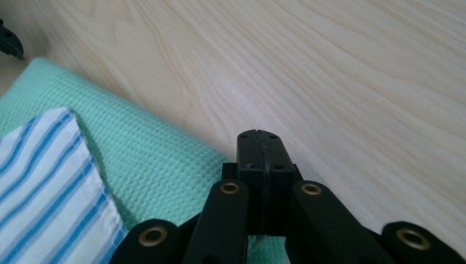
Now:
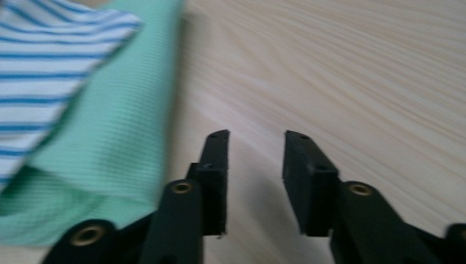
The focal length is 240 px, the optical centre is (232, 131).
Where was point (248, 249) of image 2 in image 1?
out of view
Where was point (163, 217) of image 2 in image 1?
on the gripper
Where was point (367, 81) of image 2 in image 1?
out of view
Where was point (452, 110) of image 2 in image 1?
out of view
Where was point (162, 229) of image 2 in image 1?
on the gripper
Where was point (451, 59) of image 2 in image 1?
out of view
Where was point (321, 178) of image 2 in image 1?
on the gripper
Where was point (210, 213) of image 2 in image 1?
on the gripper
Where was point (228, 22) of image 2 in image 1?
hidden
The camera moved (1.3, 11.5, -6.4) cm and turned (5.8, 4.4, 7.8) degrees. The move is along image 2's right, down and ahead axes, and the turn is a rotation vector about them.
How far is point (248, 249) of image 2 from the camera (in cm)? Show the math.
Match in image 1: out of view, so can't triangulate
Depth ≈ 11.3 cm
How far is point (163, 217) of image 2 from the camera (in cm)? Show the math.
Match in image 1: it moves with the camera, so can't triangulate
Depth ≈ 5.8 cm
